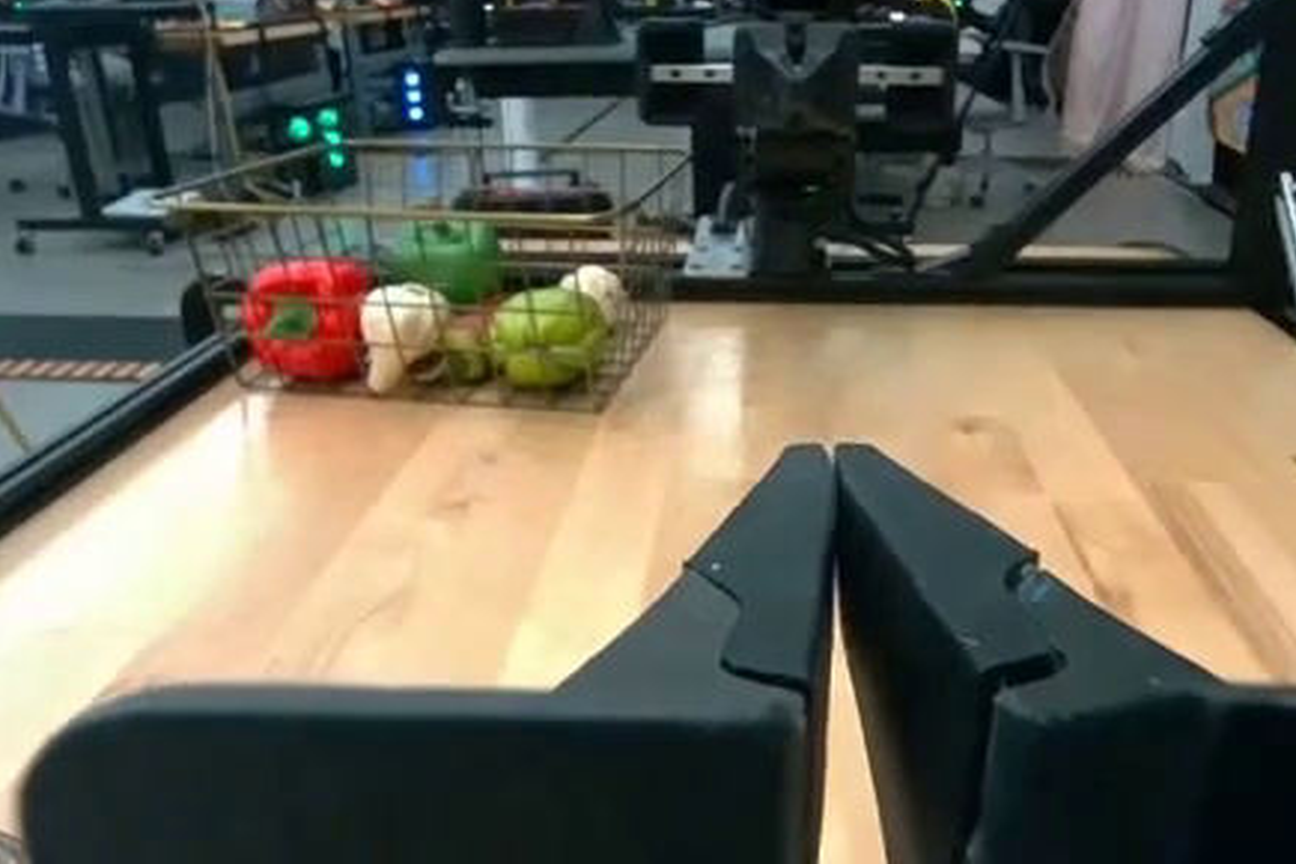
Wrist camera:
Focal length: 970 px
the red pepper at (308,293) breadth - 7.0 centimeters
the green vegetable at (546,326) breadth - 6.9 centimeters
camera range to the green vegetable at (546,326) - 57.8 centimeters
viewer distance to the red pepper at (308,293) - 59.0 centimeters
